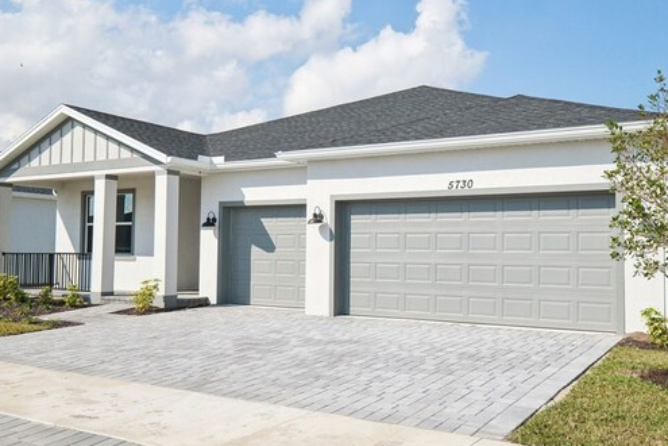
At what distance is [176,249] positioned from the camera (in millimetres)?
14287

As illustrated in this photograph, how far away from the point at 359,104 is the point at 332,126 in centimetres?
231

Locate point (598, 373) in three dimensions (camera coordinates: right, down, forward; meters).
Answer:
(3.30, 1.88, 6.95)

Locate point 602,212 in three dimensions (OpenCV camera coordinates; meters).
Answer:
(4.94, -0.19, 10.31)

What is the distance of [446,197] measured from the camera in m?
11.9

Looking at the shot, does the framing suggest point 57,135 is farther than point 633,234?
Yes

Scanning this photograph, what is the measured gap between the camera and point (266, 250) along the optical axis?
581 inches

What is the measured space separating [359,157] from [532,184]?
3819 mm

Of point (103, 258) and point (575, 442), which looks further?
point (103, 258)

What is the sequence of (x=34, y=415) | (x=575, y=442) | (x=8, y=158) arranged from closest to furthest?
(x=575, y=442) < (x=34, y=415) < (x=8, y=158)

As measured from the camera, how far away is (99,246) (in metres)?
15.1

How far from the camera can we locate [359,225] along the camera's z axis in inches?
511

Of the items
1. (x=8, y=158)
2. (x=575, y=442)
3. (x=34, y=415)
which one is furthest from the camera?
(x=8, y=158)

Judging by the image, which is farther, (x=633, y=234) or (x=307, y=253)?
(x=307, y=253)

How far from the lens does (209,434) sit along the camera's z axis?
492 centimetres

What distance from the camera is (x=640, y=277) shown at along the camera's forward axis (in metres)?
9.74

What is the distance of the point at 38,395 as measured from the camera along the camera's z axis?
6.40 metres

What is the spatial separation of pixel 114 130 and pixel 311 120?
5.85 m

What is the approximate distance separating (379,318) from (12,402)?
779cm

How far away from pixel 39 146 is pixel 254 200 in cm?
709

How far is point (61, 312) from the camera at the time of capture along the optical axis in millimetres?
13841

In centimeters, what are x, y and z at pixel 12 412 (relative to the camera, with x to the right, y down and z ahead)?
(-321, 190, 574)

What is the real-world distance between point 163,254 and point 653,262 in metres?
10.8
